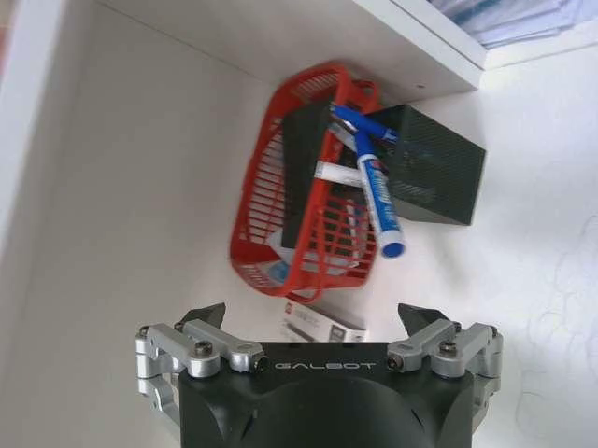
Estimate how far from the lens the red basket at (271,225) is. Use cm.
50.9 cm
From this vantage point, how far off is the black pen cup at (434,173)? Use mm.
294 mm
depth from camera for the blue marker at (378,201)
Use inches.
10.0 in
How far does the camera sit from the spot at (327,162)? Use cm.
31.6 cm
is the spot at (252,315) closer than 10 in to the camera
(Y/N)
N
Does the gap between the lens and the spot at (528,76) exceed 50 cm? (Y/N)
N
